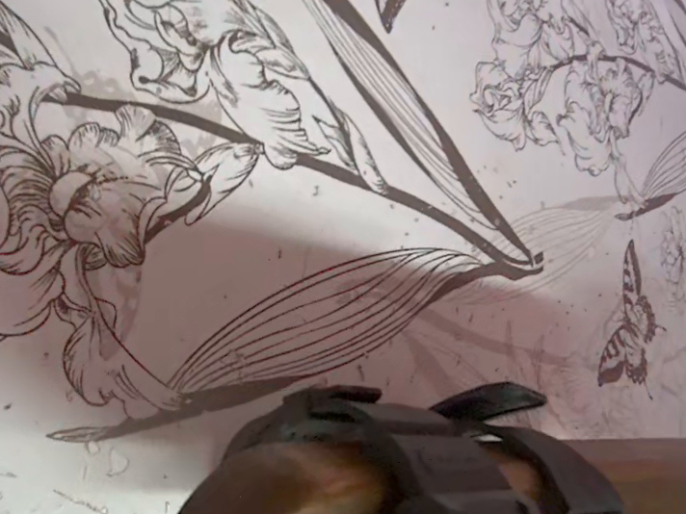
Roughly how far is the spot at pixel (396, 241) from the spot at pixel (31, 38) in the actual scene?
(1) 165 mm
(2) 1169 mm
(3) 608 mm
(4) 316 mm
(1)
How far back from the lens is the spot at pixel (31, 38)?
(1) 61 mm
(2) 86 mm
(3) 175 mm
(4) 123 mm
(3)
Can you tell how far the spot at pixel (172, 413) is from the camera?
(1) 197 mm
(2) 370 mm
(3) 105 mm
(1)
